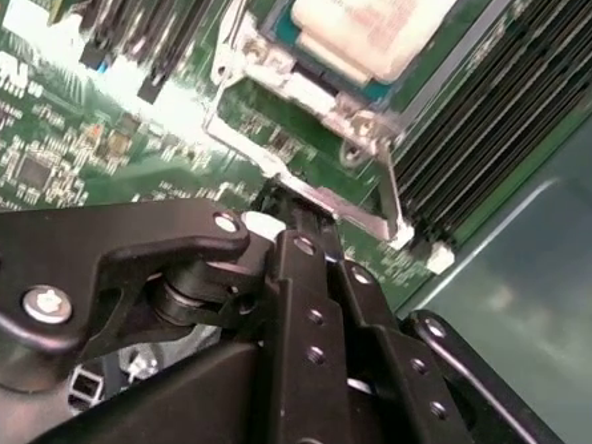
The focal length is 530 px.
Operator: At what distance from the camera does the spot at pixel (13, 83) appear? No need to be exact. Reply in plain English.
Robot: In camera coordinates, the spot at pixel (13, 83) has a depth of 19 cm.
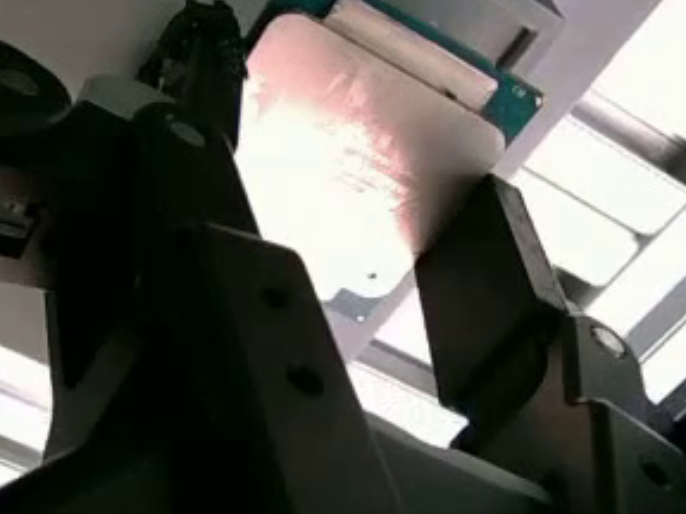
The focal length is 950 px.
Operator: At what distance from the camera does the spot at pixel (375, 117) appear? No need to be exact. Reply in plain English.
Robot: In camera coordinates, the spot at pixel (375, 117) has a depth of 14 cm.
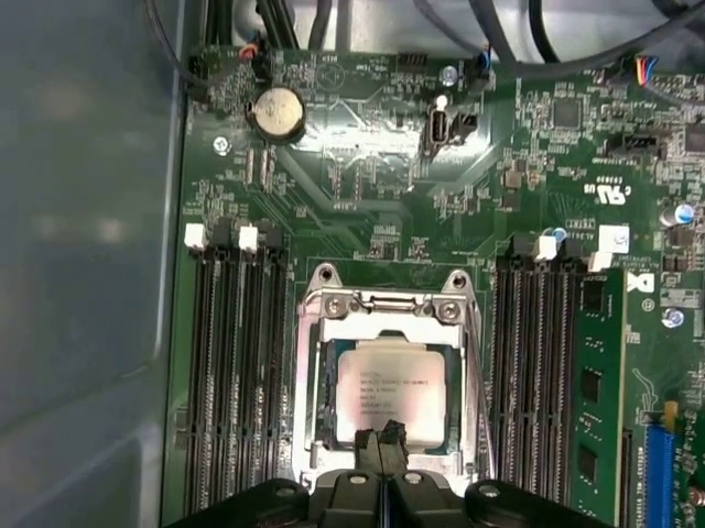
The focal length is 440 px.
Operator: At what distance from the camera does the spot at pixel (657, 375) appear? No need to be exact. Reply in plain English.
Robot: In camera coordinates, the spot at pixel (657, 375) has a depth of 19 cm.
